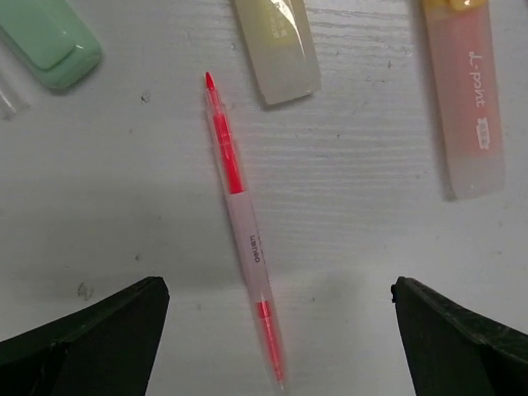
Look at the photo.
### Is the green marker at pixel column 37, row 23 positioned less than 15 centimeters from the arm's fingertips? Yes or no?
yes

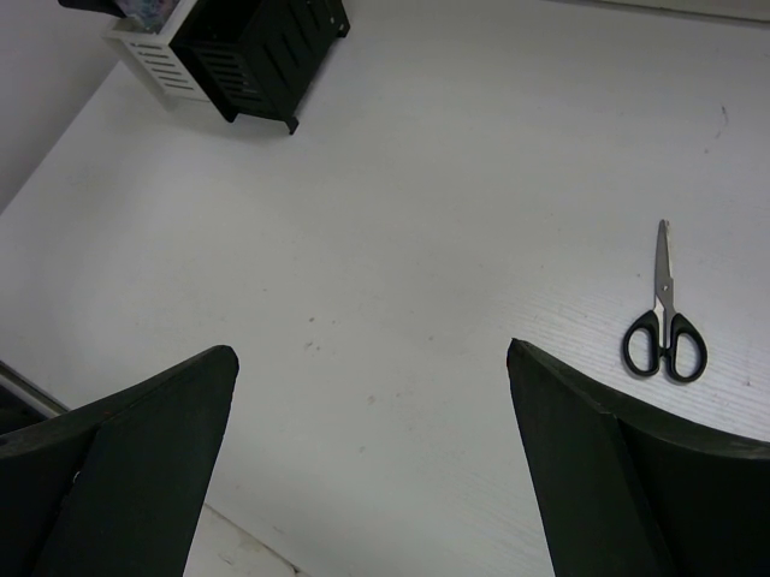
### Is the scissors at pixel column 662, row 323 positioned less than 77 centimeters from the arm's fingertips? Yes or no?
yes

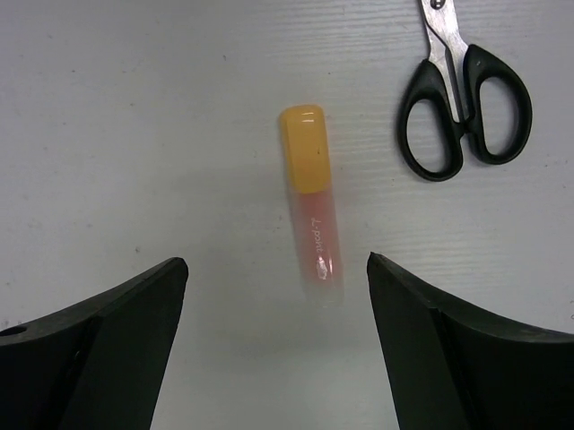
### Is the orange marker at pixel column 303, row 130 positioned less than 5 centimeters from the arm's fingertips? Yes or no?
no

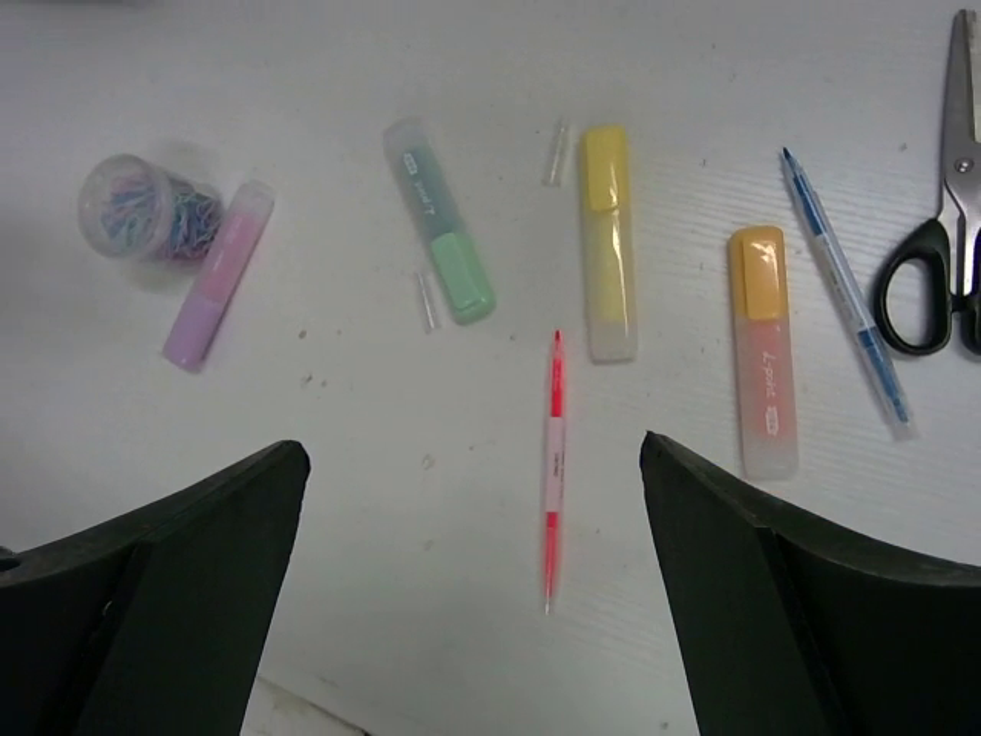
### Is the purple marker at pixel column 250, row 210 positioned less than 70 centimeters from the arm's fingertips? Yes or no?
yes

